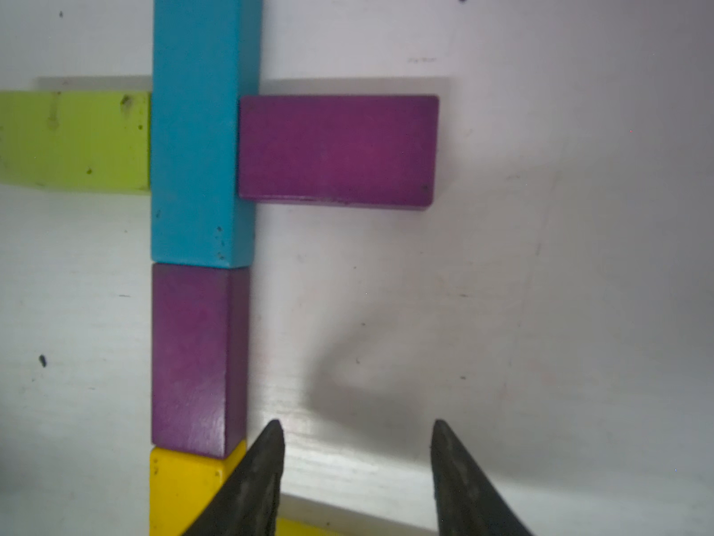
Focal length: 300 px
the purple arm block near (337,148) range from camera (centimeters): 8.7
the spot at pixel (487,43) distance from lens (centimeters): 9.3
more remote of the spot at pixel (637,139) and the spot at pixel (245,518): spot at pixel (637,139)
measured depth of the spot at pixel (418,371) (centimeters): 10.4
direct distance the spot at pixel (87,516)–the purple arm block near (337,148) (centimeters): 17.2
